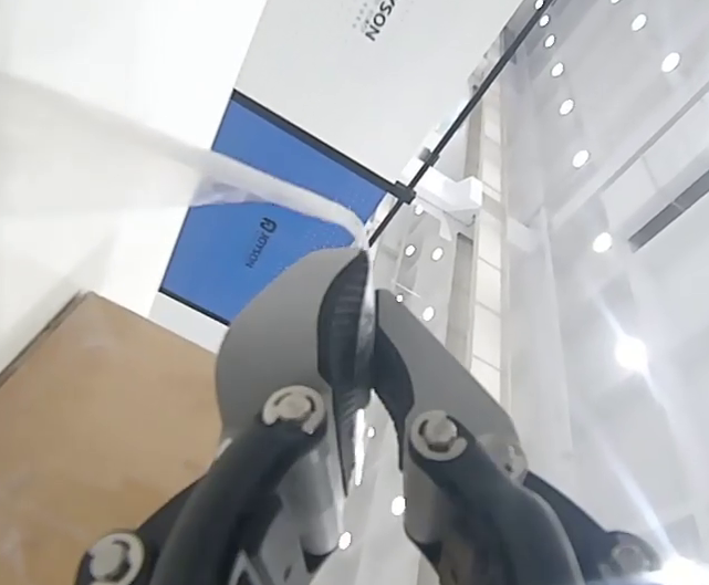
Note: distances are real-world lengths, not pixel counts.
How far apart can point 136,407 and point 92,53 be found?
0.166m

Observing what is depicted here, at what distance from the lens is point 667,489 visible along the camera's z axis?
5.281 metres

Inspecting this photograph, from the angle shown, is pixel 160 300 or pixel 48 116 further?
pixel 160 300

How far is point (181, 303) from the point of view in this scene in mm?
3465

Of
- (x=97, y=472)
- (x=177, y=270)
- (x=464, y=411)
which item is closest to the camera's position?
(x=464, y=411)

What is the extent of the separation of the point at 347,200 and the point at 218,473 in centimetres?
270.7

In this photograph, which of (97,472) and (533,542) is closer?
(533,542)

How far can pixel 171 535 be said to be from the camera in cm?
7.4

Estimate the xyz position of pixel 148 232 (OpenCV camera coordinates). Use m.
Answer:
(-0.144, -0.042, 0.374)

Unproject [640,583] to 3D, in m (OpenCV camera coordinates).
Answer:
(0.039, 0.040, 0.070)

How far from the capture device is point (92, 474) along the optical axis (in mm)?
235

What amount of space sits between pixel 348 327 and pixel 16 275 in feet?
0.560

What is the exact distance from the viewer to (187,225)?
9.969ft

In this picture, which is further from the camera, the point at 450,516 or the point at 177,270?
the point at 177,270

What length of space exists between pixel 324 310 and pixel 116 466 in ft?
0.615

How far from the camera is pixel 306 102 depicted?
244.8 centimetres

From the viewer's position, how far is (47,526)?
21.4 cm

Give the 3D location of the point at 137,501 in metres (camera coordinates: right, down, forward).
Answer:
(-0.098, 0.094, 0.237)

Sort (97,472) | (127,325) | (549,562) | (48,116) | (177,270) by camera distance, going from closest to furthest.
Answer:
(549,562)
(48,116)
(97,472)
(127,325)
(177,270)

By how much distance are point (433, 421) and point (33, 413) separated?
0.736ft

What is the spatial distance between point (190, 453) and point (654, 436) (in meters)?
6.485

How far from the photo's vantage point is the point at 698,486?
4965mm

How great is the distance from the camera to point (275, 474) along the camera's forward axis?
80 millimetres
